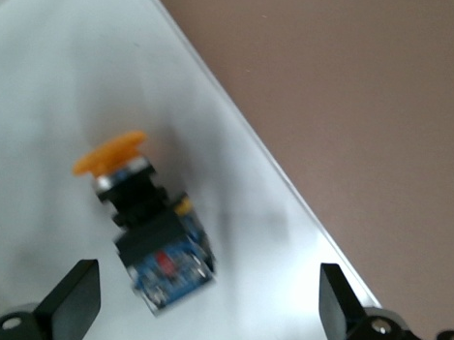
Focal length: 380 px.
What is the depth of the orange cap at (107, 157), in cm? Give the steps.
Physical size ≈ 3.7 cm
Endpoints: (77, 175), (145, 137)
Apparent size = √((145 − 77)² + (175 − 137)²) = 78 px
Depth = focal length × physical size ÷ apparent size = 380 × 3.7 ÷ 78 = 18.0 cm
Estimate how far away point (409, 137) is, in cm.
40.5
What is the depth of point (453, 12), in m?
0.408
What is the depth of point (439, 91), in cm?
40.5
